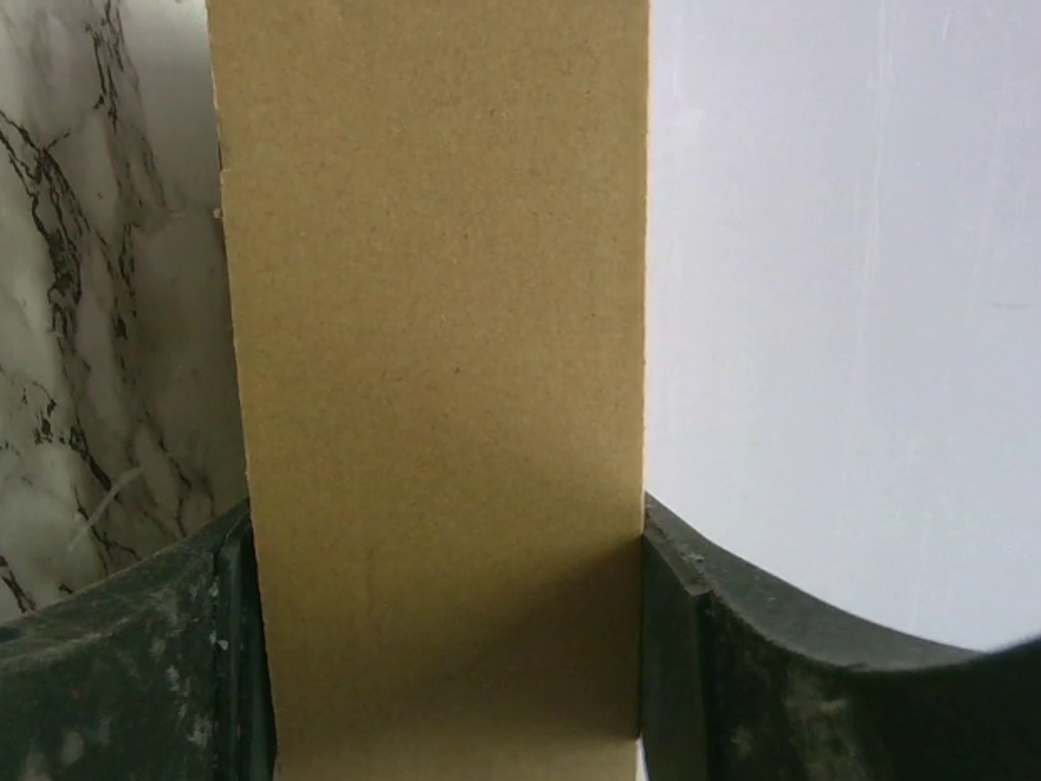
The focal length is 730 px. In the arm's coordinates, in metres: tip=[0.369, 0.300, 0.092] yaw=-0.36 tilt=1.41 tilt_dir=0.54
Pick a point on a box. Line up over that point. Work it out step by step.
Box: pixel (440, 333)
Going straight down, the gripper lands at: (153, 488)
Offset right in the picture ~ -0.047 m (measured parallel to the ground, though from here the point appears right of the landing spot)
Offset up in the picture ~ 0.028 m
Picture right, in the arm's axes = (cos(yaw), sin(yaw)) = (cos(-0.36), sin(-0.36)) = (0.936, -0.352)
Picture up, in the arm's axes = (-sin(yaw), cos(yaw)) = (0.352, 0.936)
Move = offset right * picture right + offset up * picture up = -0.047 * (0.936, -0.352) + 0.028 * (0.352, 0.936) = (-0.034, 0.043) m
Goal = tip + move = (0.369, 0.300) + (-0.034, 0.043) = (0.335, 0.343) m
Distance to move = sqrt((-0.034)**2 + 0.043**2) = 0.055 m
Lined up before moving (within 0.02 m)? 0.055 >= 0.02, so no
